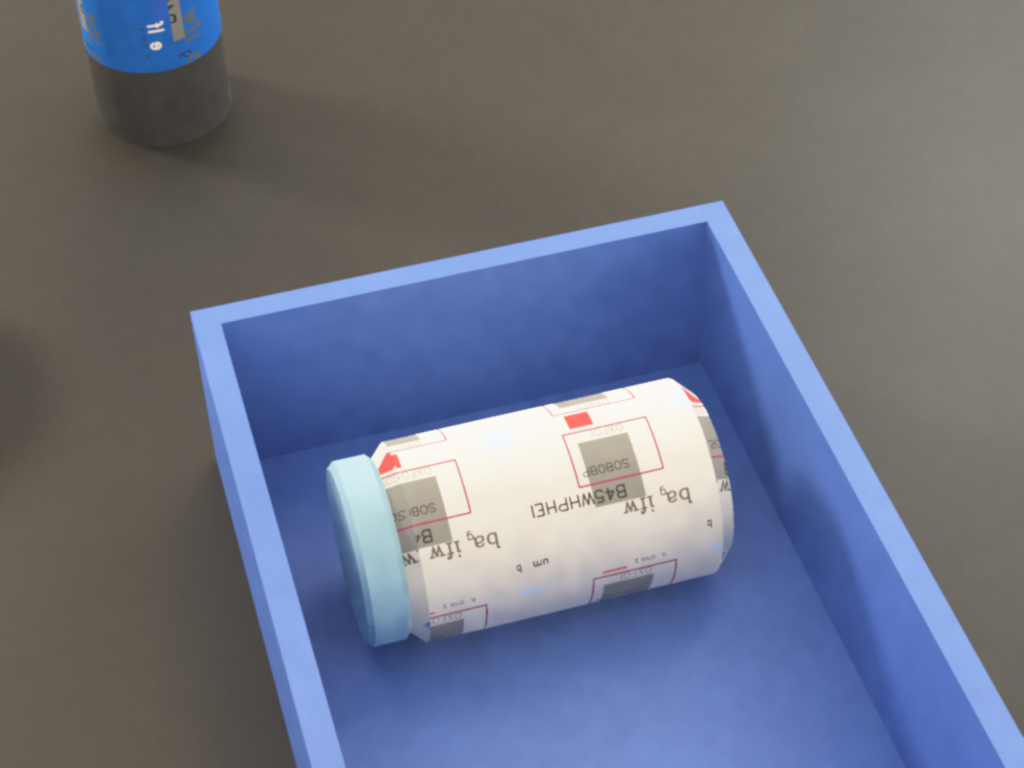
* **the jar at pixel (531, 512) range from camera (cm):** 71.1
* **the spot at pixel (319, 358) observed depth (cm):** 78.8
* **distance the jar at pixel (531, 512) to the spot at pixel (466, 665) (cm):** 6.7
